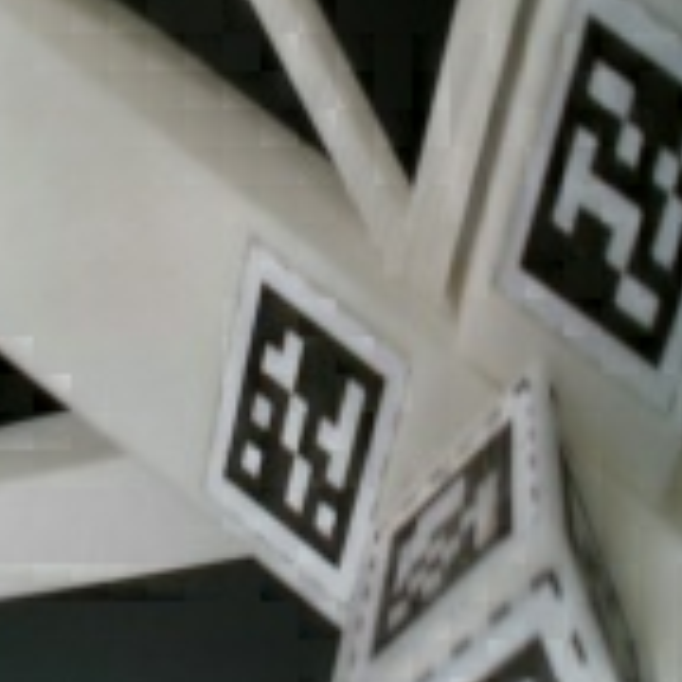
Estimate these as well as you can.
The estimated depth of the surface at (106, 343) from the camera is 5 inches.
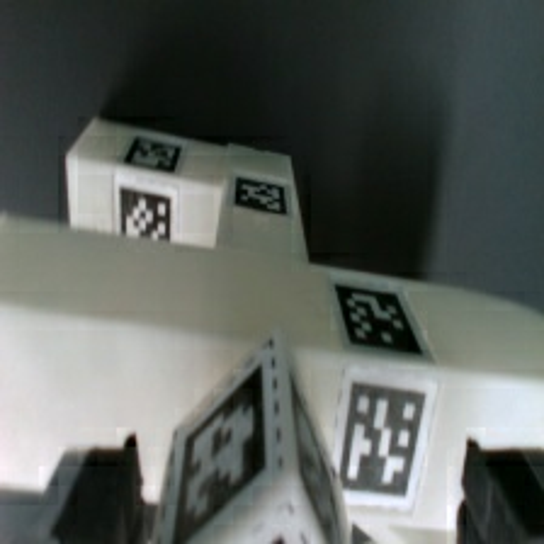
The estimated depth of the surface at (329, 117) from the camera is 7 inches.
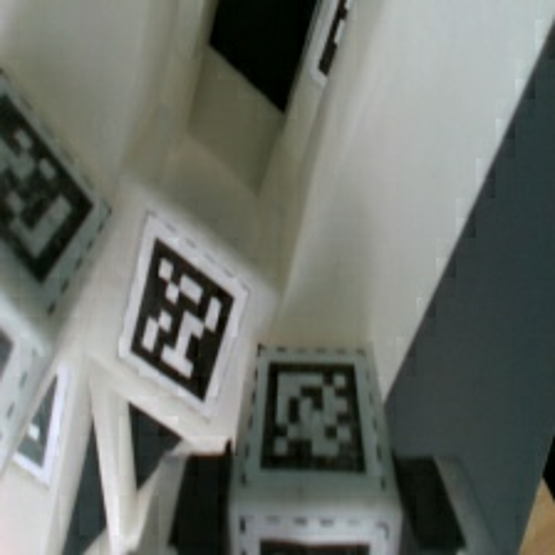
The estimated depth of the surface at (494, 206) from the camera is 8 inches.
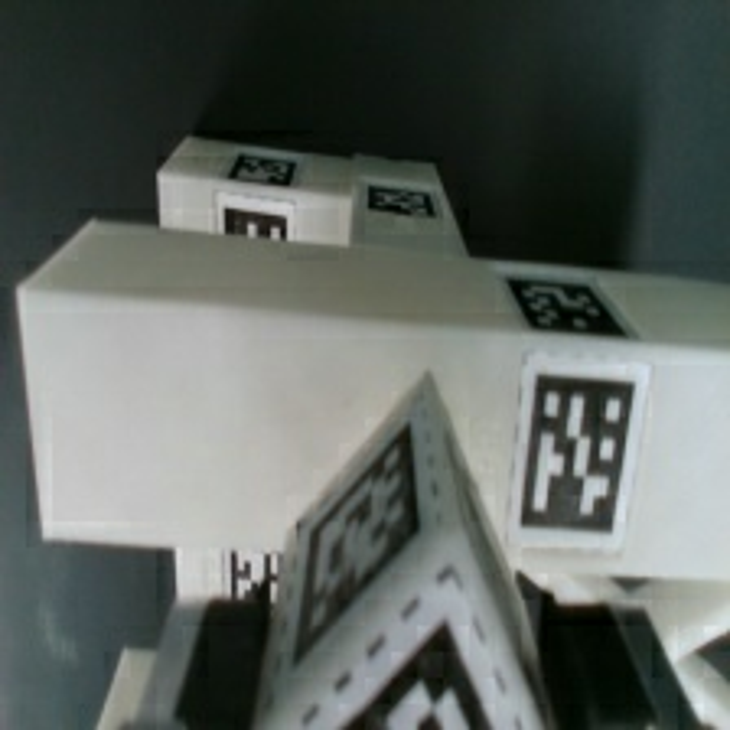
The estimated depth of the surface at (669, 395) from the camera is 4 inches.
